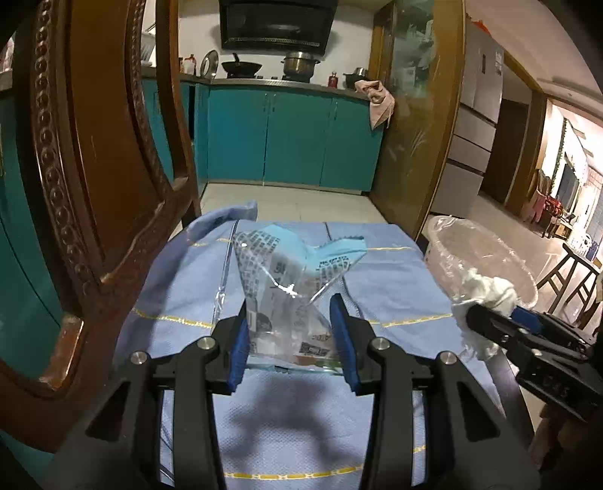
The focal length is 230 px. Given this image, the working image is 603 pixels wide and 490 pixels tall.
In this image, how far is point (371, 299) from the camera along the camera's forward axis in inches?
11.15

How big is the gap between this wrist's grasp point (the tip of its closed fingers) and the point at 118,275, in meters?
0.15

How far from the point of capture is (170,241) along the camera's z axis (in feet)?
1.01

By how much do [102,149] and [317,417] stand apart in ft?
0.96

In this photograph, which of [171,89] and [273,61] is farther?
[273,61]

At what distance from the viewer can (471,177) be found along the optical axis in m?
1.48

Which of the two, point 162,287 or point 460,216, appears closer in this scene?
point 162,287

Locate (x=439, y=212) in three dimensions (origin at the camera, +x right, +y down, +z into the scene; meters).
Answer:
(1.254, -0.265, 1.673)

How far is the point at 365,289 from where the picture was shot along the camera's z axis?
29.8cm

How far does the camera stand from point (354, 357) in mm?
72

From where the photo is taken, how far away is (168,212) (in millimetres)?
260

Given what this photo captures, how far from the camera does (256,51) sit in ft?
4.69

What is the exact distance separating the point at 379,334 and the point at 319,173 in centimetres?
154.5

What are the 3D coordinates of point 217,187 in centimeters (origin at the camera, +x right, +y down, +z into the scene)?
(-54.2, -40.6, 160.0)

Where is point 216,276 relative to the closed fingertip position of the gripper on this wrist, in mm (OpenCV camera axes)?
(-100, 10, 163)

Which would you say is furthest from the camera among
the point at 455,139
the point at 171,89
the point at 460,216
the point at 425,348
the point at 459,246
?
the point at 460,216

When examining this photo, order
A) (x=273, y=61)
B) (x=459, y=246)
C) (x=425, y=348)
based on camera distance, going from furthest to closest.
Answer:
(x=273, y=61)
(x=459, y=246)
(x=425, y=348)

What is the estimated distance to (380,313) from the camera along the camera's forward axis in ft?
0.86

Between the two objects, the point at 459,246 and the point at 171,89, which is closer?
the point at 171,89

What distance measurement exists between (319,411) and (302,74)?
183.3 cm

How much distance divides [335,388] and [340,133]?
160.5cm

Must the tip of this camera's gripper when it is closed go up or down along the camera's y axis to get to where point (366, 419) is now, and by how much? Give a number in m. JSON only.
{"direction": "down", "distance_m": 0.123}

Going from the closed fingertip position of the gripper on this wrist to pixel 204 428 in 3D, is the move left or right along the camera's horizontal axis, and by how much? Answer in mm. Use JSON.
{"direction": "left", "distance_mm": 22}

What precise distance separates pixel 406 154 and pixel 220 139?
4.056 feet

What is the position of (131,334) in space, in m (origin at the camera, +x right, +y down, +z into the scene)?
(-0.171, 0.098, 0.189)

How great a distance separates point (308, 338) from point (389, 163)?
1621mm

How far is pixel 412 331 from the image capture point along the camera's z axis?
0.781ft
